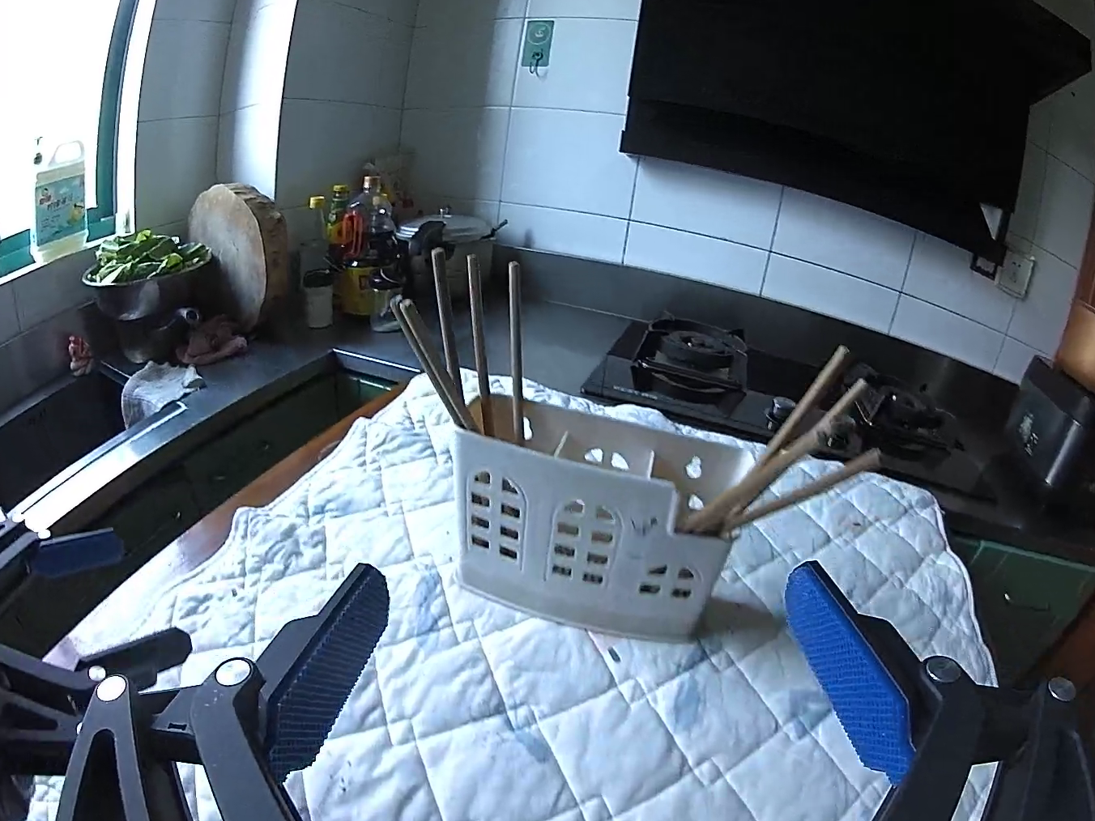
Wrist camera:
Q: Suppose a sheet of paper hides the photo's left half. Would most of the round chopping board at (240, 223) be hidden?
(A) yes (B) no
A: A
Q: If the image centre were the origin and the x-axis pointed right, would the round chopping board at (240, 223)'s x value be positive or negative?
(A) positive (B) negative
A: B
